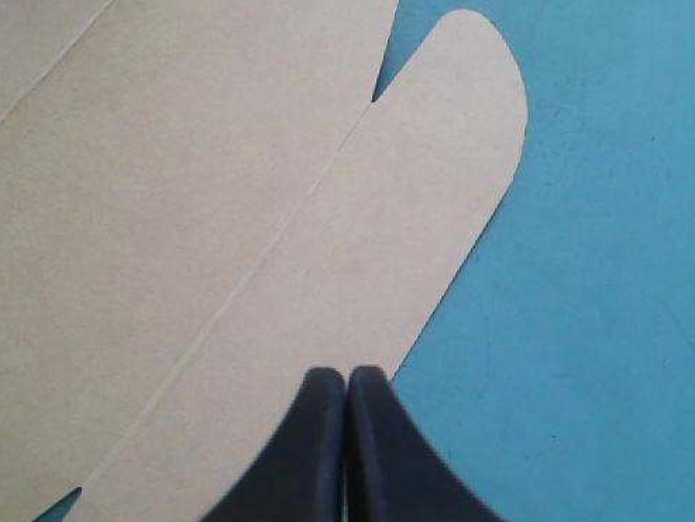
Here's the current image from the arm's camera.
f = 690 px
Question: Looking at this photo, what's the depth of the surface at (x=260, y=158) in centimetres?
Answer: 42.9

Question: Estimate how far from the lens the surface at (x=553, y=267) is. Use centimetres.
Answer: 42.4

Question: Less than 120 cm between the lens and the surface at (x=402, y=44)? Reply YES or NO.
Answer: YES

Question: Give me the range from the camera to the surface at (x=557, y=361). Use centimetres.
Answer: 39.8

